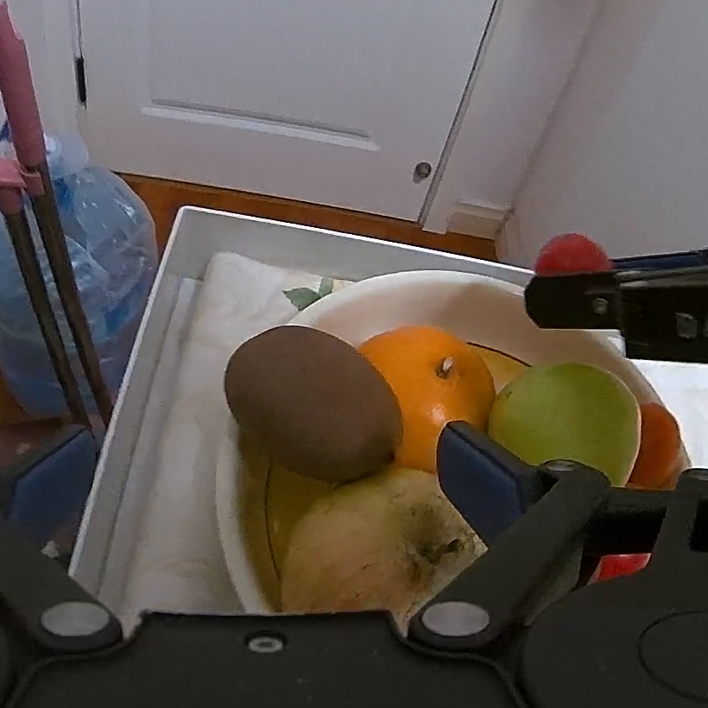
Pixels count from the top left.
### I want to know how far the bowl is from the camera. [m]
0.209

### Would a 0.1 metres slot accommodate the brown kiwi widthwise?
yes

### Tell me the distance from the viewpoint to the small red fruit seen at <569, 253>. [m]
0.209

